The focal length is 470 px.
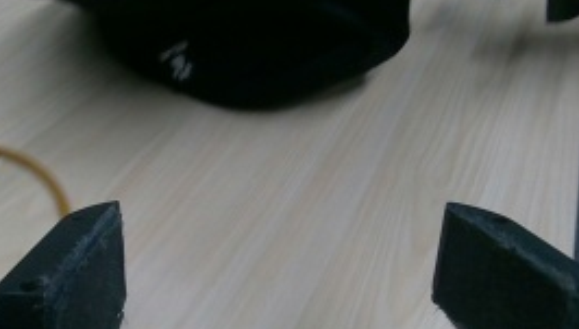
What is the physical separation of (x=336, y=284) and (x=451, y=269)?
127 millimetres

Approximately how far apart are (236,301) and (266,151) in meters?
0.101

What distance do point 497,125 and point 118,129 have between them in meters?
0.239

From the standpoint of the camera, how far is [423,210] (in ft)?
0.851

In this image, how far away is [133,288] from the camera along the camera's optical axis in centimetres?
20.5

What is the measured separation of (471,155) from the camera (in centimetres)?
29.6

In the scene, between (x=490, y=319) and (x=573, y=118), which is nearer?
(x=490, y=319)

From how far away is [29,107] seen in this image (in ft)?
0.934

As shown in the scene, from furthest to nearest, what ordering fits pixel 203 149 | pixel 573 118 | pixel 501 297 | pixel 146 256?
1. pixel 573 118
2. pixel 203 149
3. pixel 146 256
4. pixel 501 297

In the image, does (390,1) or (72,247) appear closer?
(72,247)

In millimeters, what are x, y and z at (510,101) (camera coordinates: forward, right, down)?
(341, 148, -42)

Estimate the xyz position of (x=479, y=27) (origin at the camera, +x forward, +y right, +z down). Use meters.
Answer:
(0.412, 0.153, -0.110)

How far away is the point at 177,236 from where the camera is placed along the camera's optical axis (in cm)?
22.8

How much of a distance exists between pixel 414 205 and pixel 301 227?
2.55 inches

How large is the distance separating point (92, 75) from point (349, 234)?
0.670 ft

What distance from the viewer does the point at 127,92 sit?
305mm

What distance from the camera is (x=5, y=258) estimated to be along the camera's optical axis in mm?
207

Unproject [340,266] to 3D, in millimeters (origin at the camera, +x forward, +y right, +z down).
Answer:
(227, 24, 49)

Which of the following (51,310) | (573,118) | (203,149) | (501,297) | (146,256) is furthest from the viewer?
(573,118)

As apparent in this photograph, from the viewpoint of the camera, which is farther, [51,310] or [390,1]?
[390,1]

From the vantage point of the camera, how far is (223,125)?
0.292 meters

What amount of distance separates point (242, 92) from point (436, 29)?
0.192 meters

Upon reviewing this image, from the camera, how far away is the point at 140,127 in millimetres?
283
